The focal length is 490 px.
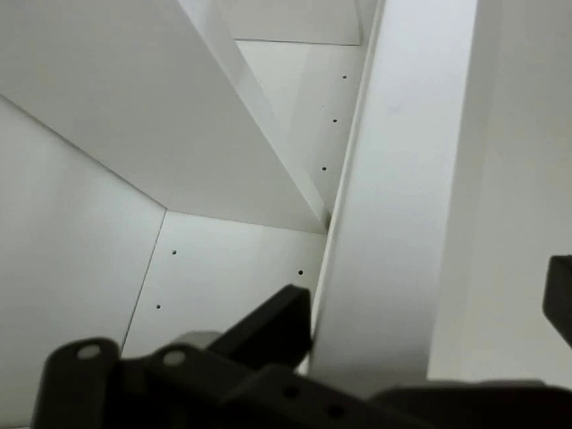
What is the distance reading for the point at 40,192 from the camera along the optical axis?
0.51 metres

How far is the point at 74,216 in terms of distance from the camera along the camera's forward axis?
22.30 inches

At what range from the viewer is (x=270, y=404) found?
92 millimetres

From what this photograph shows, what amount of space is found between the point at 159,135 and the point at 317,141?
0.964ft

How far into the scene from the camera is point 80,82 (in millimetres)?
374

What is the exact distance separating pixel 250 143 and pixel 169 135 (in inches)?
3.02

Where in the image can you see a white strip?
(399, 167)

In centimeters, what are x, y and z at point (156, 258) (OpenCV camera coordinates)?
(-18.7, 6.4, 72.9)

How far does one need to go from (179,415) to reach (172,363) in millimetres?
14

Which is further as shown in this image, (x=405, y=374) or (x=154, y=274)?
(x=154, y=274)

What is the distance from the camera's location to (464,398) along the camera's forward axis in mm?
90

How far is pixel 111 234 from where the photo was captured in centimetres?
63.1

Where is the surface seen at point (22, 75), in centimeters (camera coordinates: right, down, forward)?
(-20.1, -10.7, 39.0)

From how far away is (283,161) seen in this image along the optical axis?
0.44 m

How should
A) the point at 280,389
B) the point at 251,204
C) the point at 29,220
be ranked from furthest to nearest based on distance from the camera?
the point at 251,204
the point at 29,220
the point at 280,389

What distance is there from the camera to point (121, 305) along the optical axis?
0.68 m

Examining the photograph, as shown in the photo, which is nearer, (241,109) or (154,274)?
(241,109)

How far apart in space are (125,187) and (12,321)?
0.659 ft
